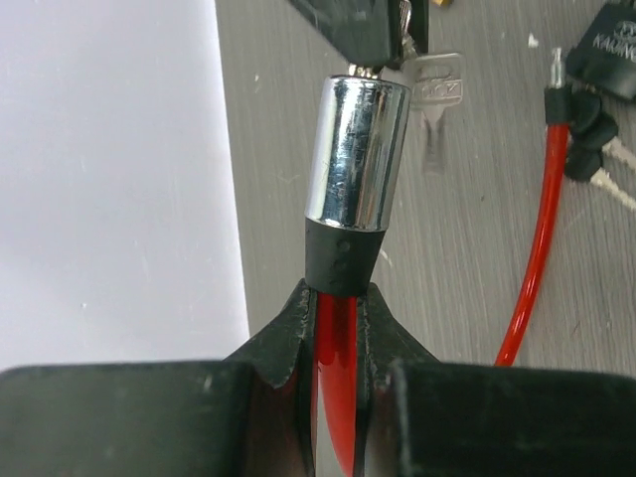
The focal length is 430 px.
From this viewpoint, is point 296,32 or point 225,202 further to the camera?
point 225,202

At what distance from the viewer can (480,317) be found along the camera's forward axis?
1.238 feet

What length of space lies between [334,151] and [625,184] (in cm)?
26.6

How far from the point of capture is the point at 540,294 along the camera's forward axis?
33.3 cm

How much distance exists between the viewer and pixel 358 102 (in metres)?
0.110

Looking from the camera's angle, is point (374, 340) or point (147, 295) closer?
point (374, 340)

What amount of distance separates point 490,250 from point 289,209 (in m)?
0.306

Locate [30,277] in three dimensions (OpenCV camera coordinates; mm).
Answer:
(-369, 51, 566)

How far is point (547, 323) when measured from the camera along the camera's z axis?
330 mm

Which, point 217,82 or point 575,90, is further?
point 217,82

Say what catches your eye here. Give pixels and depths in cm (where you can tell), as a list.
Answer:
- black rectangular padlock [625,60]: 25.4 cm
- red plastic-coated cable [533,258]
- grey wooden table [475,298]: 38.0 cm
- shiny chrome lock cylinder [357,149]: 11.2 cm

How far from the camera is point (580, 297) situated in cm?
30.9

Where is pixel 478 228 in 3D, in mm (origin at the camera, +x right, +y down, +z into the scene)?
(142, -9, 373)

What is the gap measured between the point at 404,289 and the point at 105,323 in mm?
427

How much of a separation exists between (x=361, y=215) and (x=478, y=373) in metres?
0.084

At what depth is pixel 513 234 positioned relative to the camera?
0.348 meters

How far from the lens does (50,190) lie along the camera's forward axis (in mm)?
590

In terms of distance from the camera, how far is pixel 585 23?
0.294m
